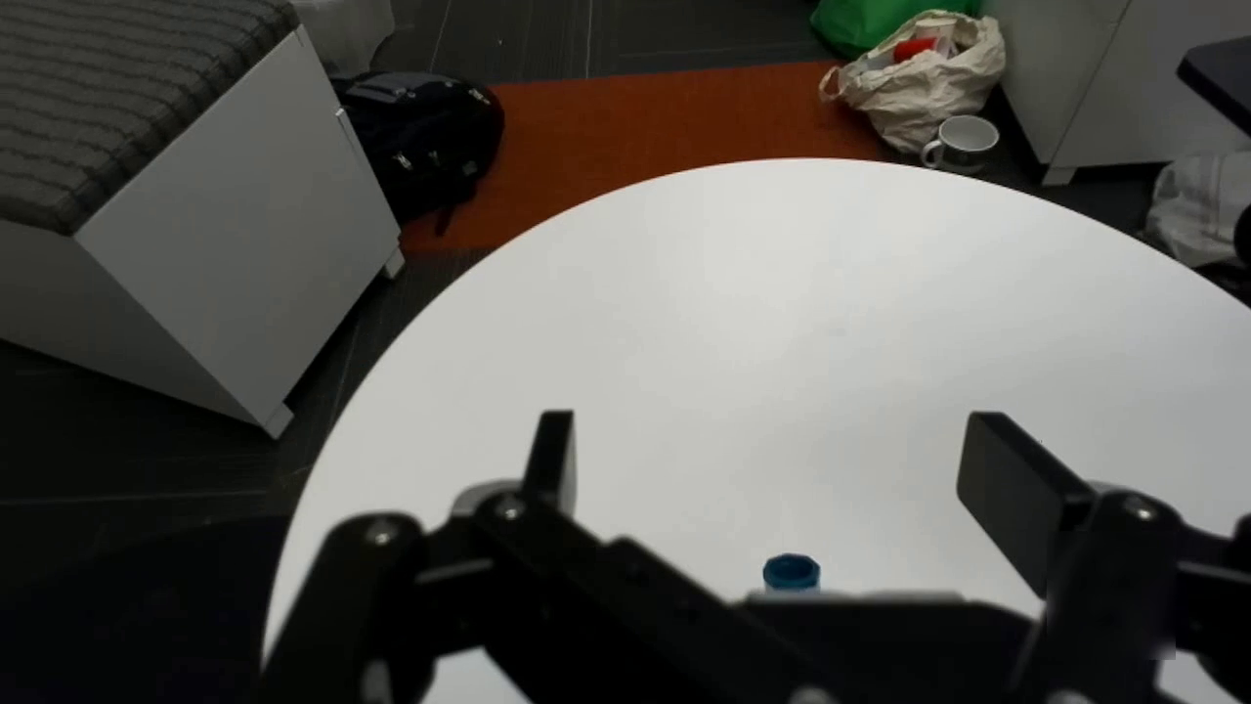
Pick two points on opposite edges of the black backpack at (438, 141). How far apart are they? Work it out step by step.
Physical span ≈ 30.0 cm
Edges: (405, 72), (466, 201)
Span in the image = sqrt((466 - 405)^2 + (201 - 72)^2) = 143 px
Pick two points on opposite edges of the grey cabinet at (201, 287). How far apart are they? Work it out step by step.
Physical span ≈ 60.3 cm
Edges: (81, 364), (374, 177)
Span in the image = sqrt((374 - 81)^2 + (364 - 177)^2) = 348 px
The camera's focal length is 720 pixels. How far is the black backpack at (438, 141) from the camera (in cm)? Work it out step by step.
Distance from the camera = focal length * physical span / span in the image = 720 * 30.0 / 143 = 151.0 cm
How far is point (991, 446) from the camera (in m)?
0.146
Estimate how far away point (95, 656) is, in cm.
63.3
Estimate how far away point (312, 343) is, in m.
1.285
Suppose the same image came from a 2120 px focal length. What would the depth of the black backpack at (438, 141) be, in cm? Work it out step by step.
Distance from the camera = focal length * physical span / span in the image = 2120 * 30.0 / 143 = 444.8 cm
